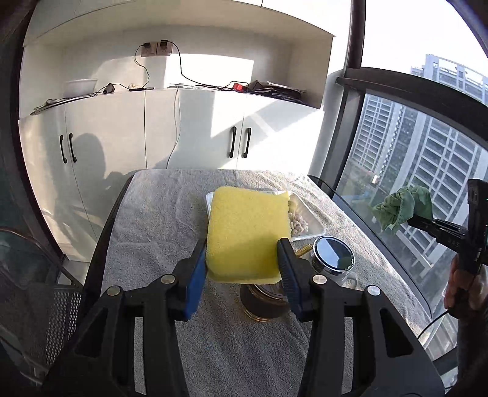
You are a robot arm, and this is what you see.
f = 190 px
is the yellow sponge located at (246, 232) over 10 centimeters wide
No
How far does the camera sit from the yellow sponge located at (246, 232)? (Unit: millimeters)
120 millimeters
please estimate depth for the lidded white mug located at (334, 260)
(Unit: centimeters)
23.7 centimeters
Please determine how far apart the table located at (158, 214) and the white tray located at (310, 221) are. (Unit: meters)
0.396 meters
